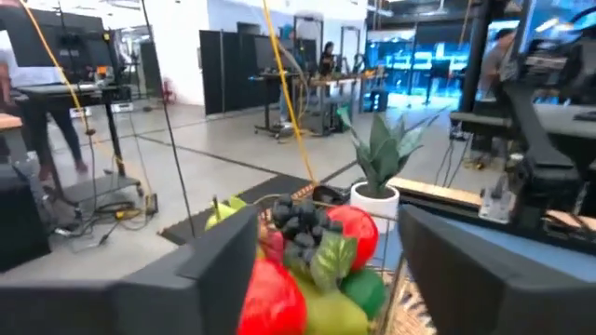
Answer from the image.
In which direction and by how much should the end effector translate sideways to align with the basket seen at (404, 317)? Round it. 13 cm to the right
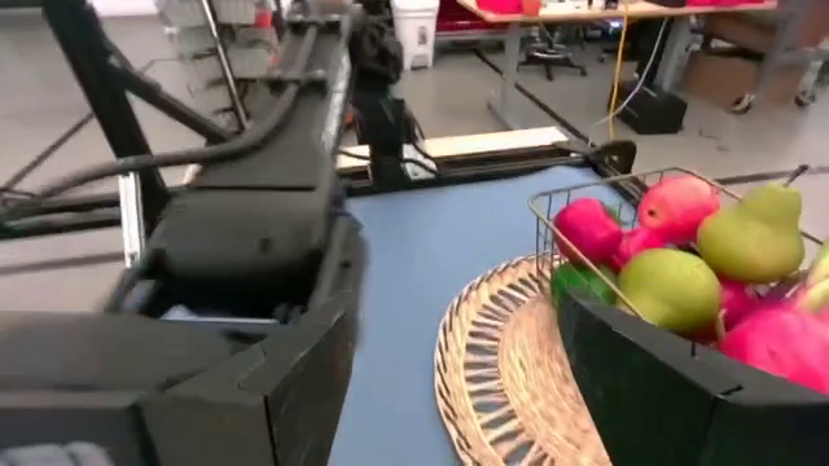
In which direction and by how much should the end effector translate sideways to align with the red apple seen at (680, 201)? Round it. 25 cm to the right
